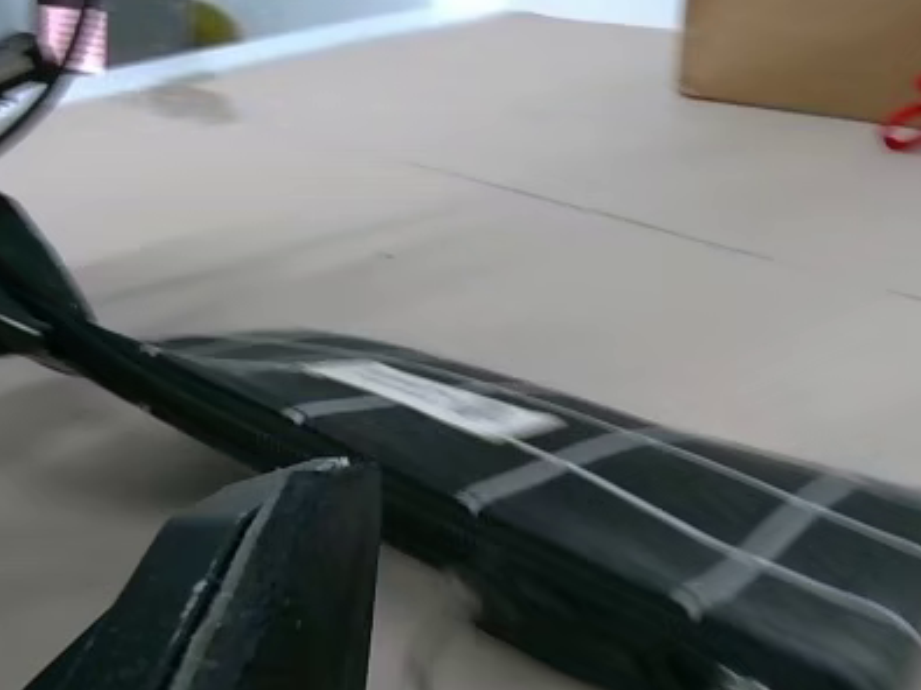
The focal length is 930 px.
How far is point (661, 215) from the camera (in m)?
0.42
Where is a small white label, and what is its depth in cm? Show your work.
Location: (486, 418)
Edge pixels: (307, 363), (537, 432)
Span in the image = √((537 - 307)² + (432 - 363)²) = 240 px
Physical span ≈ 5.7 cm
Distance from the camera = focal length × physical span / span in the image = 930 × 5.7 / 240 = 22.1 cm
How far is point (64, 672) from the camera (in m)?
0.06
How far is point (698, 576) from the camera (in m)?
0.16
